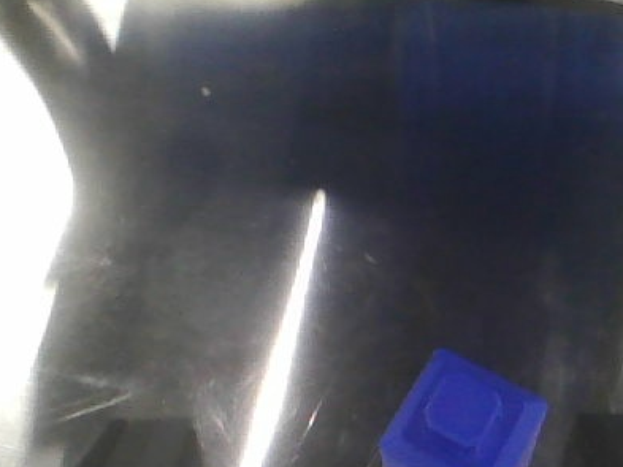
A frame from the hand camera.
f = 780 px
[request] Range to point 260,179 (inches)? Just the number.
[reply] 17.0
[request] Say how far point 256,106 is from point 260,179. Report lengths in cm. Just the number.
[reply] 5.5
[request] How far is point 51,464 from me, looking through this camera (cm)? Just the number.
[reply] 35.3
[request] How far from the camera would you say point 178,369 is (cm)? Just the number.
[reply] 37.2
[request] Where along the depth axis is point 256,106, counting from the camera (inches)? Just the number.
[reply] 18.3
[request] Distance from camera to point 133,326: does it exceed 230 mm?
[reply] yes
